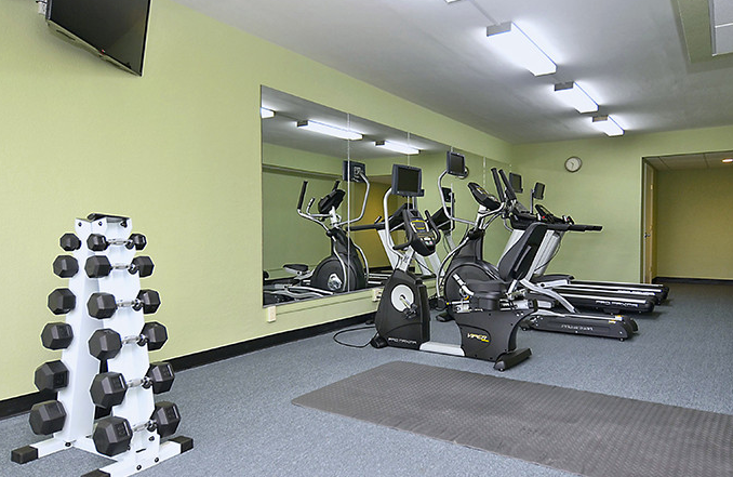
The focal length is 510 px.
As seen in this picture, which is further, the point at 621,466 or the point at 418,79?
the point at 418,79

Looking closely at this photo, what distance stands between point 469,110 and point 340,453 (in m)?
5.54

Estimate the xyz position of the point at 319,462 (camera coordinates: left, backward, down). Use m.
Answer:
(0.21, -2.24, 0.99)

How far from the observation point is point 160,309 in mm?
3611

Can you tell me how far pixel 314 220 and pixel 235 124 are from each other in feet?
4.35

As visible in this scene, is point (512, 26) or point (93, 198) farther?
point (512, 26)

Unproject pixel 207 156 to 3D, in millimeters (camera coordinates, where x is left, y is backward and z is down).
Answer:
(1235, -3973, -637)

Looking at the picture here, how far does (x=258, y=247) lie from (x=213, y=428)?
199 centimetres

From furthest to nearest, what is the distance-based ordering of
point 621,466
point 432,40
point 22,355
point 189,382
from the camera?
point 432,40, point 189,382, point 22,355, point 621,466

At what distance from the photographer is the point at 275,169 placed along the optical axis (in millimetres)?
4655

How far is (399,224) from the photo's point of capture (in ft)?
16.9

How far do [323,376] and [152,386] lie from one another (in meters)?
1.47

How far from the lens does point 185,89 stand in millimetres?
3823

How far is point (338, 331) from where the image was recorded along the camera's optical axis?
17.0ft

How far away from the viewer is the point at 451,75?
5.34m

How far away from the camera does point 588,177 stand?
28.8ft

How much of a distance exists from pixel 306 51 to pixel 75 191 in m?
2.45

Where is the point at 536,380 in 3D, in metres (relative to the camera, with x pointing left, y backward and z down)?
(-1.18, -3.47, 0.98)

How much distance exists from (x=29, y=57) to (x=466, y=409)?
10.5 feet

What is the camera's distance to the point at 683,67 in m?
4.97

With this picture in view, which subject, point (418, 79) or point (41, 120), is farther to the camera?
point (418, 79)

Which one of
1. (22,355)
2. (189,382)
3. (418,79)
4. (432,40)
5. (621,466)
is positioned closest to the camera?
(621,466)

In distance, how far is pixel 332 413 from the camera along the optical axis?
282 cm
